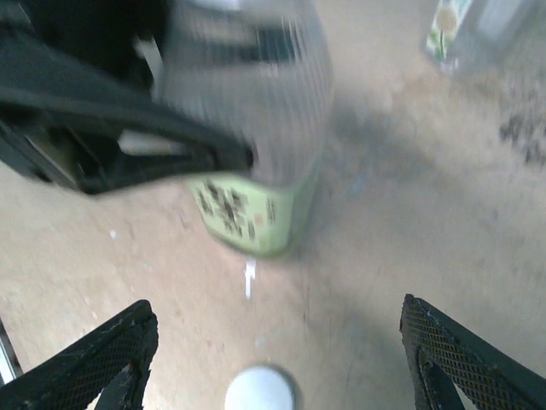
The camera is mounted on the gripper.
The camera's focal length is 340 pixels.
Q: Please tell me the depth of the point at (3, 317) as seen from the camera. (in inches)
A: 9.1in.
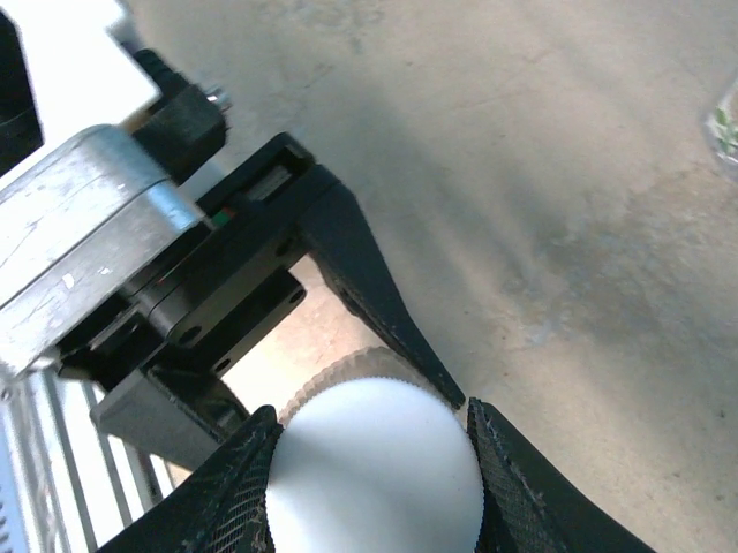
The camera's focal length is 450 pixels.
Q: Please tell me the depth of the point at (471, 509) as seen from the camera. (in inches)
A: 3.1in.
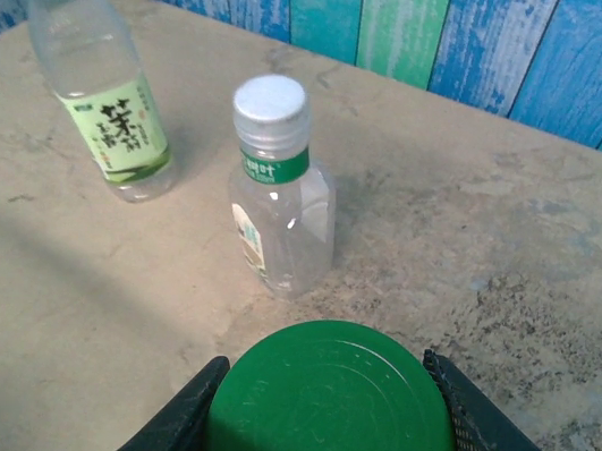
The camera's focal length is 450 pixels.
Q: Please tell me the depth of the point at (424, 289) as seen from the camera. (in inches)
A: 13.4in.
